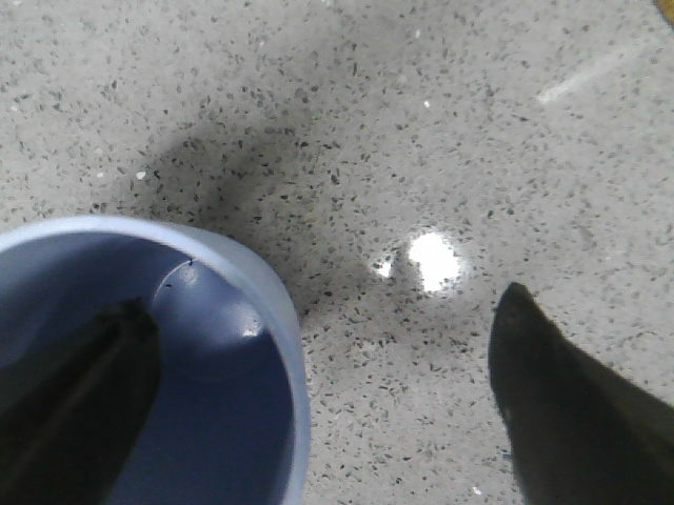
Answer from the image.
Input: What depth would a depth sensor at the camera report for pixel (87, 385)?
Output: 79 millimetres.
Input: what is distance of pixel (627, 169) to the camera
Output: 199 millimetres.
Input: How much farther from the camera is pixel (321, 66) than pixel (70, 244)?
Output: 89 millimetres.
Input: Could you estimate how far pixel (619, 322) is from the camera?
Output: 201 millimetres.
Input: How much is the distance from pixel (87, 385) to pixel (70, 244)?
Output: 41 millimetres.
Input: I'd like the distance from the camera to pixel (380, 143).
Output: 198 millimetres.
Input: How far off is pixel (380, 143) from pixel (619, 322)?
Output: 115 millimetres.
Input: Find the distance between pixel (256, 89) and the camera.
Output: 198 millimetres.
